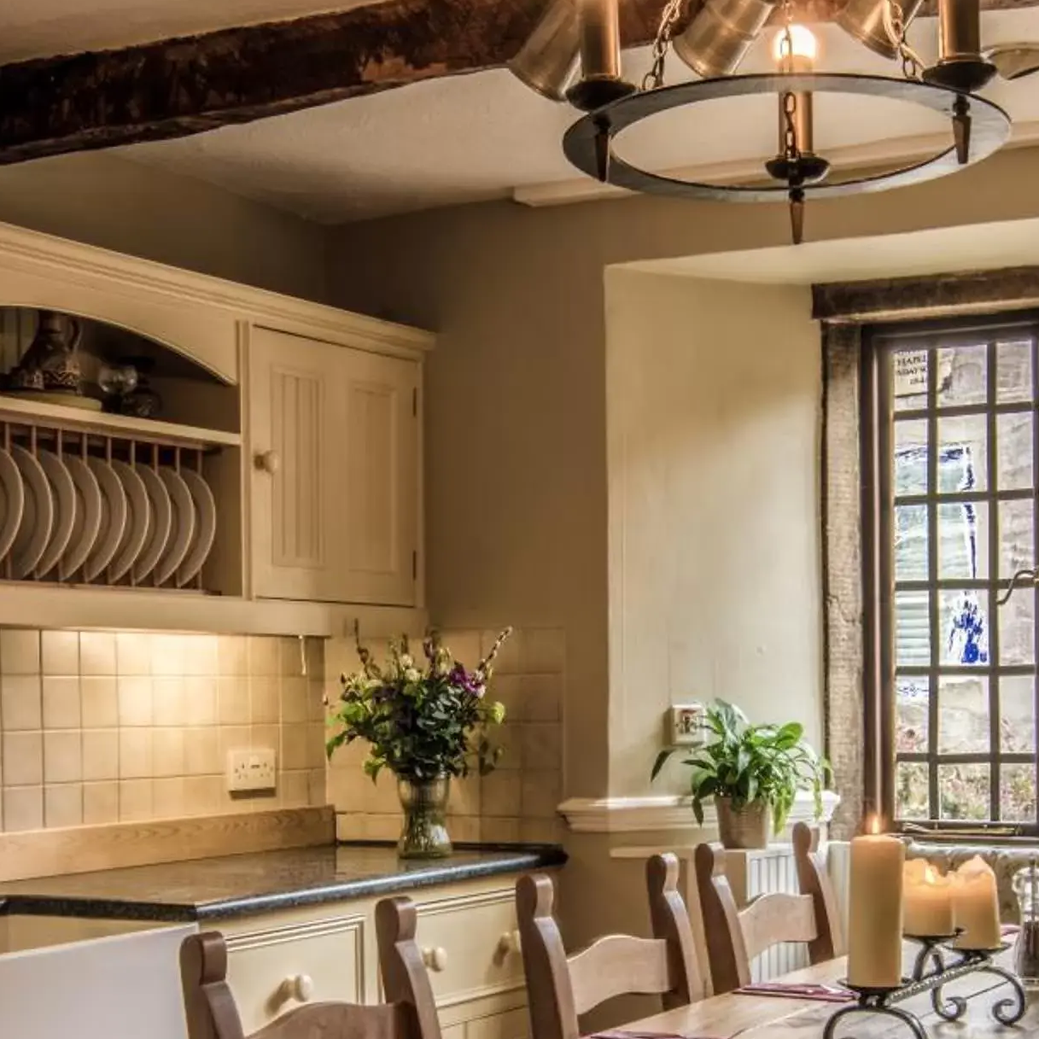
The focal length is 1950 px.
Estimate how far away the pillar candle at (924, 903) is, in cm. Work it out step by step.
Edges: (924, 858), (924, 939)
Real size ≈ 11.5 cm
Apparent size = 939 - 858 = 81 px
Distance from the camera = focal length · real size / apparent size = 1950 · 11.5 / 81 = 276.9 cm
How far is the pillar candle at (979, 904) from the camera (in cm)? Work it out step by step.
Edges: (975, 855), (979, 951)
Real size ≈ 13.6 cm
Apparent size = √((979 - 975)² + (951 - 855)²) = 96 px
Distance from the camera = focal length · real size / apparent size = 1950 · 13.6 / 96 = 276.2 cm
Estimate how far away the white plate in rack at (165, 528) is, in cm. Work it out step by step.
Edges: (162, 465), (156, 584)
Real size ≈ 25.1 cm
Apparent size = √((162 - 156)² + (584 - 465)²) = 119 px
Distance from the camera = focal length · real size / apparent size = 1950 · 25.1 / 119 = 411.3 cm
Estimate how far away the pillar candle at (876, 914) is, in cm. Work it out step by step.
Edges: (876, 814), (871, 992)
Real size ≈ 22.5 cm
Apparent size = √((876 - 871)² + (992 - 814)²) = 178 px
Distance from the camera = focal length · real size / apparent size = 1950 · 22.5 / 178 = 246.5 cm
